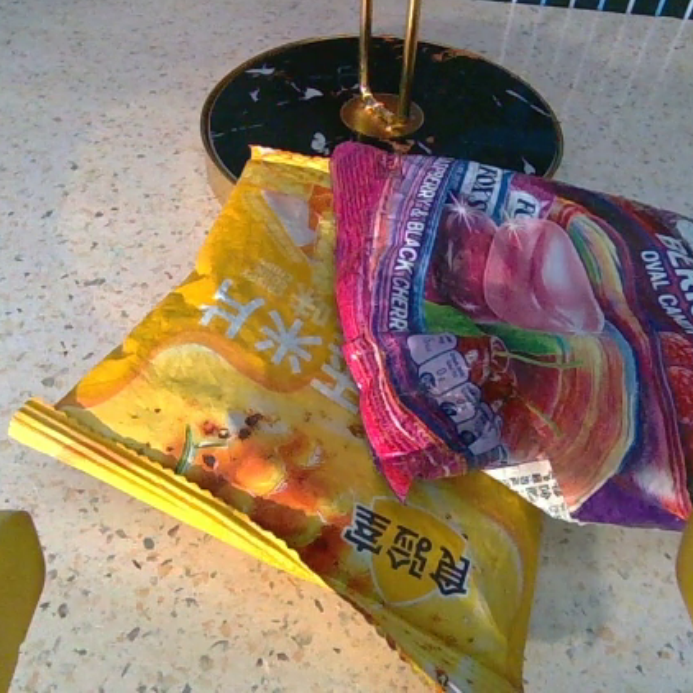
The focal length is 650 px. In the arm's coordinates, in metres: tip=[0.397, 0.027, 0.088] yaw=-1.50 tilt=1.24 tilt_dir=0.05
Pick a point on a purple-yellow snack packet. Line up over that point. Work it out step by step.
Purple-yellow snack packet: at (560, 339)
Where the gripper would land: (338, 687)
Offset right in the picture ≈ 0.052 m
Offset up in the picture ≈ 0.065 m
Picture right, in the arm's axes = (cos(yaw), sin(yaw)) = (cos(-1.50), sin(-1.50)) = (0.071, -0.997)
Picture up, in the arm's axes = (-sin(yaw), cos(yaw)) = (0.997, 0.071)
Move = offset right × picture right + offset up × picture up = 0.052 × (0.071, -0.997) + 0.065 × (0.997, 0.071) = (0.068, -0.047) m
New position = tip + move = (0.397, 0.027) + (0.068, -0.047) = (0.465, -0.020) m
Length of the move = √(0.068² + (-0.047)²) = 0.083 m
Lined up before moving (within 0.02 m)? 0.083 ≥ 0.02, so no
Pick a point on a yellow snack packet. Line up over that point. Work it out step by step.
Yellow snack packet: at (220, 417)
Where the gripper would land: (338, 687)
Offset right in the picture ≈ -0.031 m
Offset up in the picture ≈ 0.049 m
Picture right, in the arm's axes = (cos(yaw), sin(yaw)) = (cos(-1.50), sin(-1.50)) = (0.071, -0.997)
Picture up, in the arm's axes = (-sin(yaw), cos(yaw)) = (0.997, 0.071)
Move = offset right × picture right + offset up × picture up = -0.031 × (0.071, -0.997) + 0.049 × (0.997, 0.071) = (0.047, 0.034) m
New position = tip + move = (0.397, 0.027) + (0.047, 0.034) = (0.444, 0.061) m
Length of the move = √(0.047² + 0.034²) = 0.058 m
Lined up before moving (within 0.02 m)? 0.058 ≥ 0.02, so no
